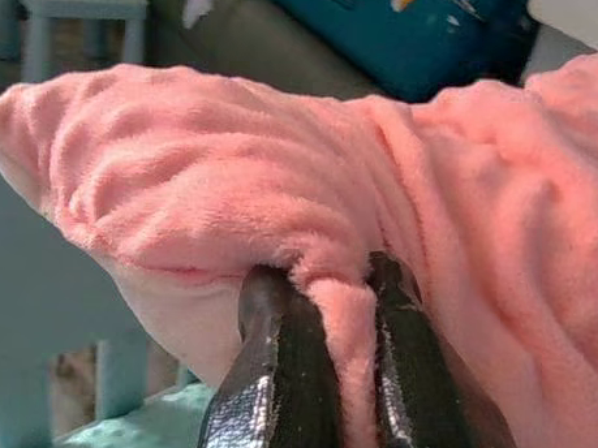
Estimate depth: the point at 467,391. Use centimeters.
6.4 cm
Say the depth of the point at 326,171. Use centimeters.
10.8 cm
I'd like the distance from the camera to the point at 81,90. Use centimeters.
14.2 cm
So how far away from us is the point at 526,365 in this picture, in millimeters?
95 mm
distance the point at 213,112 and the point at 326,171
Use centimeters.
3.2 cm
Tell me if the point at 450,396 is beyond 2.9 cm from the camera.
yes
